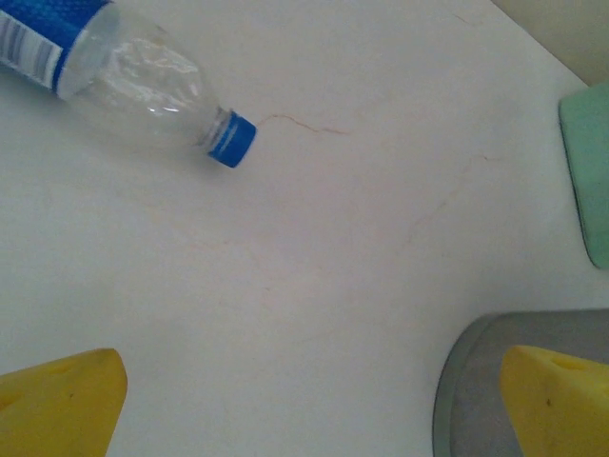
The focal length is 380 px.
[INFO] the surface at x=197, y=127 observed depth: 20.8 centimetres
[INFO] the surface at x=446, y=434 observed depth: 29.9 centimetres
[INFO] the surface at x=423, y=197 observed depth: 35.1 centimetres
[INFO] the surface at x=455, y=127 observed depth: 39.5 centimetres
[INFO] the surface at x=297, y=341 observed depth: 26.0 centimetres
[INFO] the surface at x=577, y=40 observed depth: 55.4 centimetres
